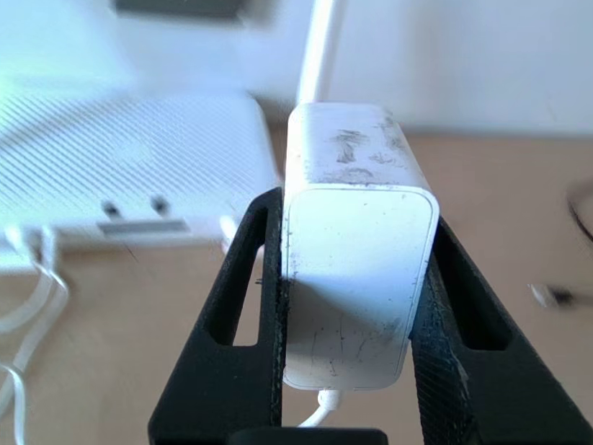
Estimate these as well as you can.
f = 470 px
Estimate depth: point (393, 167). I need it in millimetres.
Point (393, 167) is at a depth of 94 mm.
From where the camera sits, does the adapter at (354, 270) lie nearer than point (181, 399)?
No.
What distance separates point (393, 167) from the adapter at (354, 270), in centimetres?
Going straight from point (393, 167) to the adapter at (354, 270) covers 2.2 cm.
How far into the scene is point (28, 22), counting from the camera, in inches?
From where the picture was taken, point (28, 22) is about 11.9 in away.
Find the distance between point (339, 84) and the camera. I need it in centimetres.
In this image, the depth of point (339, 84) is roughly 41.2 cm.
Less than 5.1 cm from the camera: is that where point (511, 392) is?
No.
